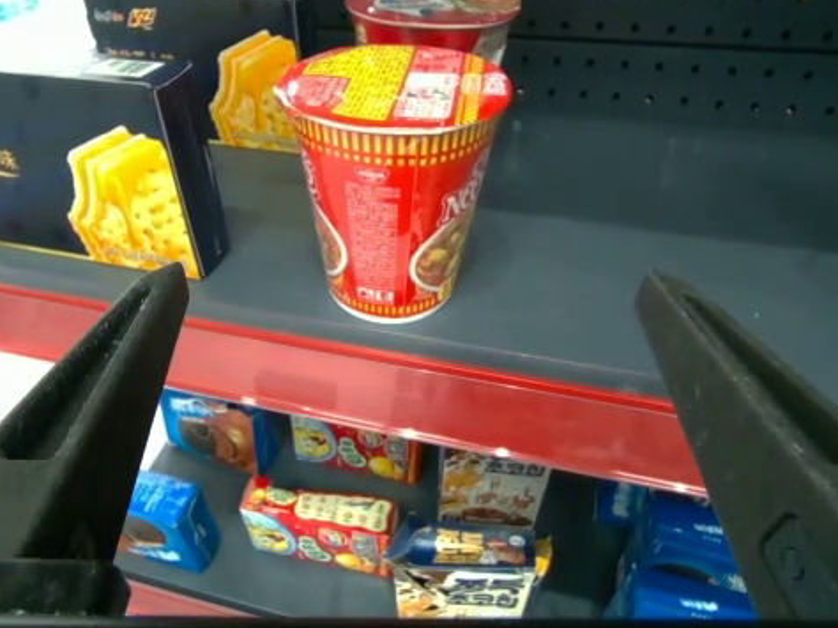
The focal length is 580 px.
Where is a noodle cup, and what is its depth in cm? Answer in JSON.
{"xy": [395, 107], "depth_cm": 21.9}
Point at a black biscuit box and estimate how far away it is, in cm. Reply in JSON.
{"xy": [66, 145], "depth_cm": 27.3}
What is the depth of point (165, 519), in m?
0.545
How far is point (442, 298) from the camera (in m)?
0.281
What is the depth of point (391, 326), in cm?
27.4
